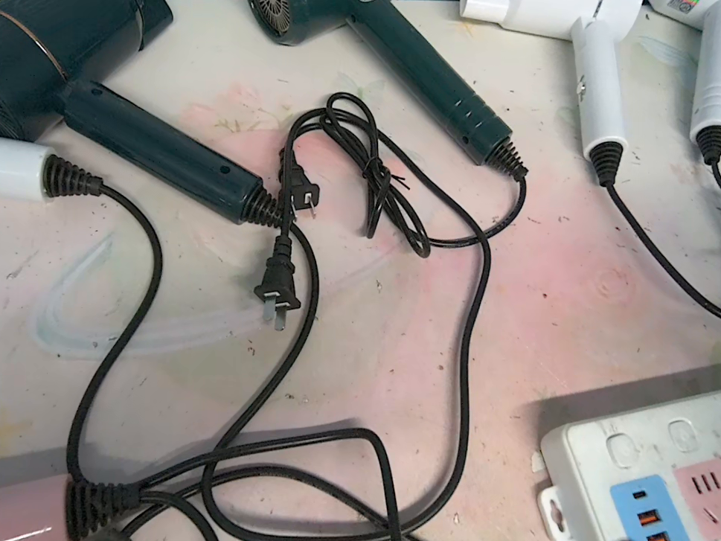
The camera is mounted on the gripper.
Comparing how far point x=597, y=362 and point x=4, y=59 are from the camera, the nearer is point x=4, y=59.
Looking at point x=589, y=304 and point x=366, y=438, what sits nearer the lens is point x=366, y=438.
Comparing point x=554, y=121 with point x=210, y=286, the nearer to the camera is point x=210, y=286.
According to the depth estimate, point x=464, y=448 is 27.5 cm from the camera.
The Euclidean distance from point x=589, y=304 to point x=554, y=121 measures 15.8 cm.
